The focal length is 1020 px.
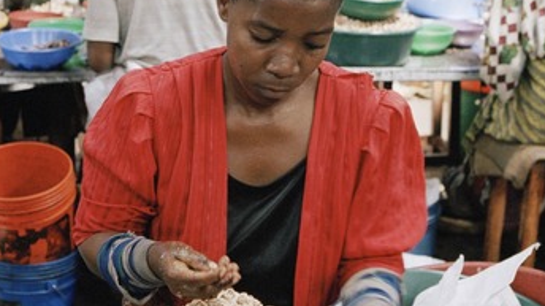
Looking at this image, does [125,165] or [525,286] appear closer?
[125,165]

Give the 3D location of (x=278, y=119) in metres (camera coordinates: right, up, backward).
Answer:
(0.01, 0.07, -2.06)

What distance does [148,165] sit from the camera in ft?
6.76

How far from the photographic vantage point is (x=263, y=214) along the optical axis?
6.97 feet

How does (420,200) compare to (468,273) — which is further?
(468,273)

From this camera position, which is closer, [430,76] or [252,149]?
[252,149]

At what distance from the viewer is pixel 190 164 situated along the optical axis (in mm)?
2055

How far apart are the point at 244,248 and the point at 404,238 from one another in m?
0.33

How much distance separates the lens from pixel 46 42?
14.6 feet

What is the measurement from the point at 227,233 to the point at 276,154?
197mm

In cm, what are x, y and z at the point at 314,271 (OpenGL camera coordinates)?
(9, -25, -216)

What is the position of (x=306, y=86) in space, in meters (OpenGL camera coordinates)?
(0.07, 0.14, -2.10)

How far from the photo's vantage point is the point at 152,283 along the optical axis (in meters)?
1.97

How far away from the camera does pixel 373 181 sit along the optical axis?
211cm

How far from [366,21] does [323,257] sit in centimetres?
260

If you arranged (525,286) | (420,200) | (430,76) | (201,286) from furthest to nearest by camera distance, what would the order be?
(430,76) → (525,286) → (420,200) → (201,286)

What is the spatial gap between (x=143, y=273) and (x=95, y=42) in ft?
7.35

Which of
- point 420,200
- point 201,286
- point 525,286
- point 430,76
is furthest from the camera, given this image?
point 430,76

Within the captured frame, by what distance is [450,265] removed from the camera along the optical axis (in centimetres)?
369

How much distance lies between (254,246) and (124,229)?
28 centimetres

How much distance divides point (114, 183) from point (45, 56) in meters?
2.31

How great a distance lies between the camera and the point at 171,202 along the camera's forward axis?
210 cm

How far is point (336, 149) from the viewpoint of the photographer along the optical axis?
6.83 feet
